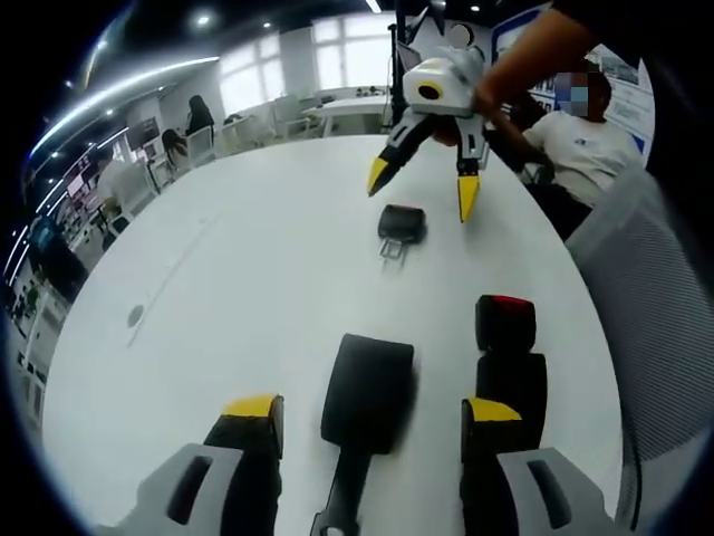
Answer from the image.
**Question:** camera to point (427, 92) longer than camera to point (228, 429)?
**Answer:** yes

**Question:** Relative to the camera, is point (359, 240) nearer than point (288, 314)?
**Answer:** no

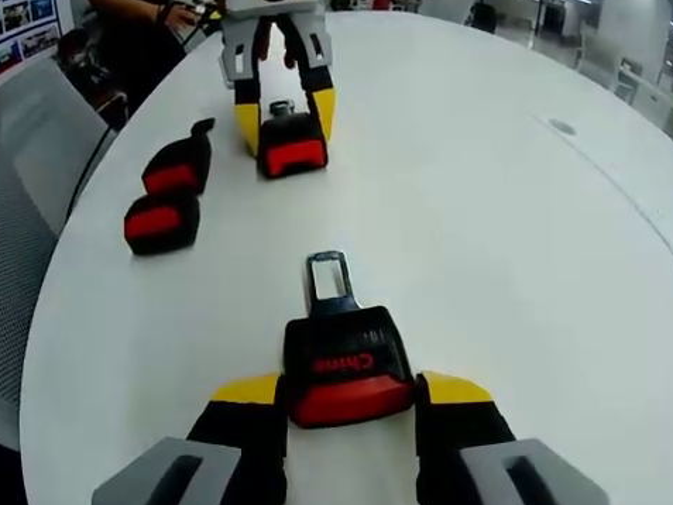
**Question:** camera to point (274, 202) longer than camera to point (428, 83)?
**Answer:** no

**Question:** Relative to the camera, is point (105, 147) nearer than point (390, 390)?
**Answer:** no

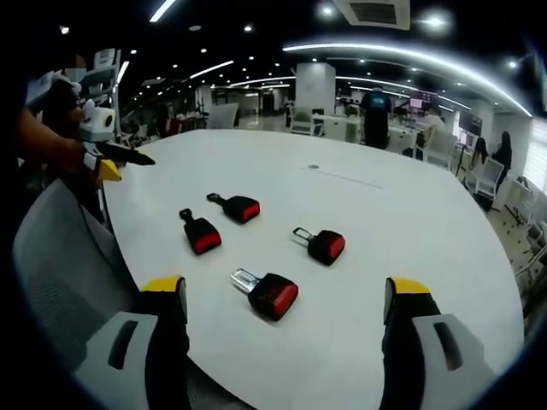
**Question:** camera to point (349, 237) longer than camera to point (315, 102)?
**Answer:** no

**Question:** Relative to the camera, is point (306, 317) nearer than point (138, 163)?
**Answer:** yes

